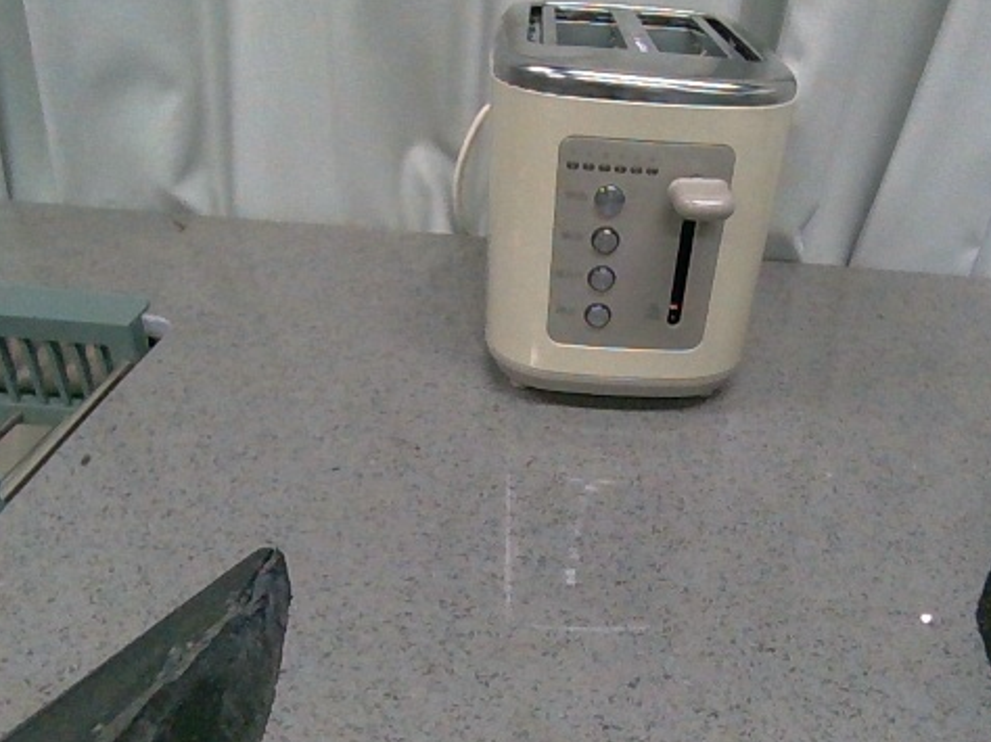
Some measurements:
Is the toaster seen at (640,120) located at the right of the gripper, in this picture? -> Yep.
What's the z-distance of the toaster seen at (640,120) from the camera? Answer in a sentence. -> The range from the camera to the toaster seen at (640,120) is 39.1 centimetres.
